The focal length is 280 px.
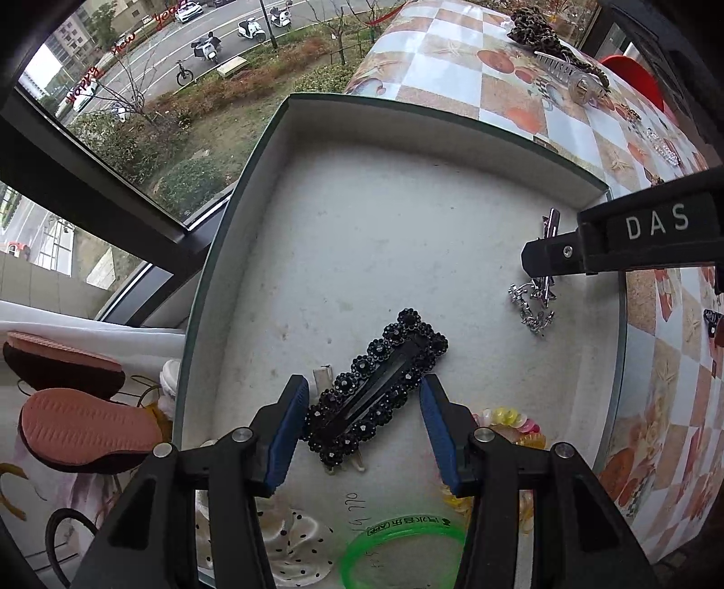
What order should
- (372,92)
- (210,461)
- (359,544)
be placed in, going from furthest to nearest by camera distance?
1. (372,92)
2. (359,544)
3. (210,461)

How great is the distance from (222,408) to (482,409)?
13.8 centimetres

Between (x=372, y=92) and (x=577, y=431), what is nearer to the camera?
(x=577, y=431)

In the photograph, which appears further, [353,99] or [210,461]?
[353,99]

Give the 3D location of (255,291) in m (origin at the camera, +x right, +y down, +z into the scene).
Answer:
(-0.058, -0.010, 0.141)

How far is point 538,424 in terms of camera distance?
0.125 metres

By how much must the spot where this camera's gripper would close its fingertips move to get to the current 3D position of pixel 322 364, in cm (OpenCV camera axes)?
(-2.0, -0.8, 0.3)

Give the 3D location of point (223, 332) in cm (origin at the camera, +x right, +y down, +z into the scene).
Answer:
(-7.4, 1.2, 13.2)

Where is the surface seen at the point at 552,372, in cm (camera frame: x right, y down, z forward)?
(10.6, 3.6, 13.0)

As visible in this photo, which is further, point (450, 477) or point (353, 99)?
point (353, 99)

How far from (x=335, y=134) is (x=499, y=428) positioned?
19.5cm

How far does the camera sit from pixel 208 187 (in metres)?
1.218

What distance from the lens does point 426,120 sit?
0.426 ft

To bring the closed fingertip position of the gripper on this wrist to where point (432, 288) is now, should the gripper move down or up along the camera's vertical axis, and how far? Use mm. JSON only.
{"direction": "up", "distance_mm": 46}

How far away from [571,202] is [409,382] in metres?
0.167

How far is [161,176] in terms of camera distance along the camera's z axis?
4.170 ft

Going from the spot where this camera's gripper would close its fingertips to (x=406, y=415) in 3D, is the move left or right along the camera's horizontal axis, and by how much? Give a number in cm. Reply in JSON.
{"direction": "right", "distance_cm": 2.0}

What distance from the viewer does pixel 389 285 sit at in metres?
0.139

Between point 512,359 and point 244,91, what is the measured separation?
2141 mm

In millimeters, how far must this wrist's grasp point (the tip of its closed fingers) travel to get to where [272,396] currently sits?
48

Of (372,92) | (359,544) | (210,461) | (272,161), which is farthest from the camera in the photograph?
(372,92)

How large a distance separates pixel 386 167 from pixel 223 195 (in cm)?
60.5

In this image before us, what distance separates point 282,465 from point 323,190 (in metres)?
0.139

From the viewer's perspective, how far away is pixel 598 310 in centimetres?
13.9

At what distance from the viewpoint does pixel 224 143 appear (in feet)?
4.134

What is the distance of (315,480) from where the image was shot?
124 mm

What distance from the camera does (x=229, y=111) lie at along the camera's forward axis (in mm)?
1311
